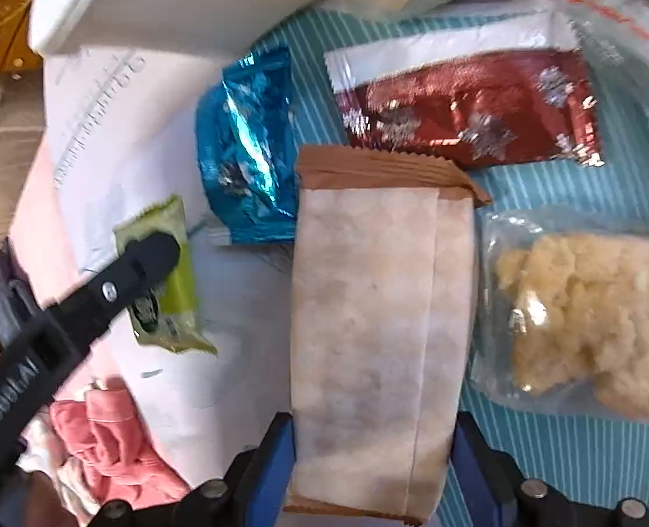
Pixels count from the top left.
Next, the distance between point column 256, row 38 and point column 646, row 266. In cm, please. approx. 14.6 cm
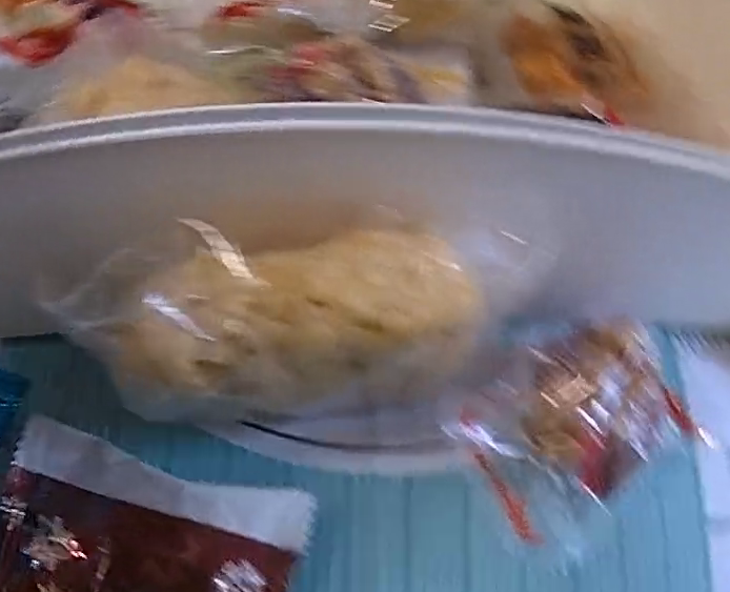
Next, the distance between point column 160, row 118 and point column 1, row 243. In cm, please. approx. 6.3 cm
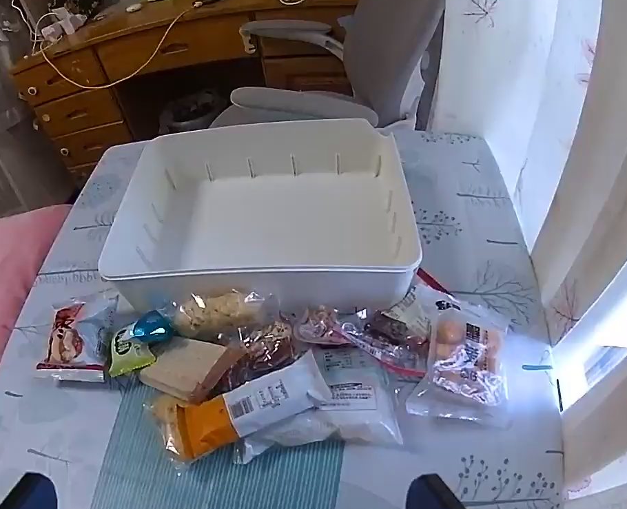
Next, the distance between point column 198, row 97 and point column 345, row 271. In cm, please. approx. 153.5 cm
